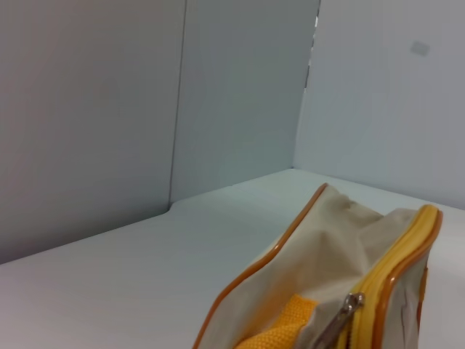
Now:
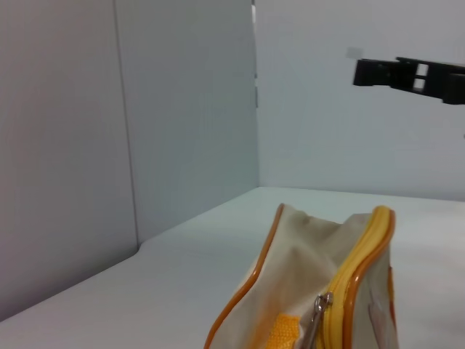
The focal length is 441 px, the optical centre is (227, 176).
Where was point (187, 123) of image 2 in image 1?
[236, 92]
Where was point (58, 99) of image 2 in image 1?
[119, 43]
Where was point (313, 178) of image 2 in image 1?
[349, 170]
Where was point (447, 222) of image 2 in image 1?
out of view
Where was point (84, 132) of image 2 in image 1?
[138, 82]
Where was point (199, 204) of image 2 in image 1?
[232, 175]
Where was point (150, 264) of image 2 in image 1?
[180, 225]
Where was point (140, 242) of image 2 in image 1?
[171, 202]
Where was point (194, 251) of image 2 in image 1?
[224, 221]
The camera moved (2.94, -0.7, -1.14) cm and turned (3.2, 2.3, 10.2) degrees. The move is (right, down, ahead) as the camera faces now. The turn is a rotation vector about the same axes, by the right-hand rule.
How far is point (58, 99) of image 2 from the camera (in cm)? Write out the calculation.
In image 1: (119, 43)
Lens distortion: small
Corrected for the turn = (119, 43) rotated by (-3.2, -2.3, -10.2) degrees = (82, 91)
Shift in x = 82 - 58 = 24 px
Pixels from centre = 82 - 227 = -145 px
Depth = (focal length * move right - pixels from centre * move ahead) / shift = (441 * 2.94 - (-145) * (-1.14)) / 24 = (1296.54 - 165.3) / 24 = 1131.24 / 24 = 47.1 cm
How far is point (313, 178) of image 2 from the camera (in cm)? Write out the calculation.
In image 1: (349, 170)
Lens distortion: small
Corrected for the turn = (349, 170) rotated by (-3.2, -2.3, -10.2) degrees = (329, 175)
Shift in x = 329 - 313 = 16 px
Pixels from centre = 329 - 227 = 102 px
Depth = (focal length * move right - pixels from centre * move ahead) / shift = (441 * 2.94 - 102 * (-1.14)) / 16 = (1296.54 - (-116.28)) / 16 = 1412.82 / 16 = 88.3 cm
